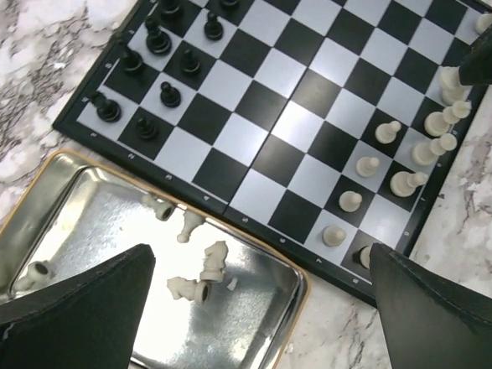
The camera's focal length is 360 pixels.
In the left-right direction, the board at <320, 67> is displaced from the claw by 4 centimetres right.
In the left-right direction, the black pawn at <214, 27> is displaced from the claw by 4 centimetres left.
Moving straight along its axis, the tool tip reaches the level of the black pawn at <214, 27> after 20 centimetres.
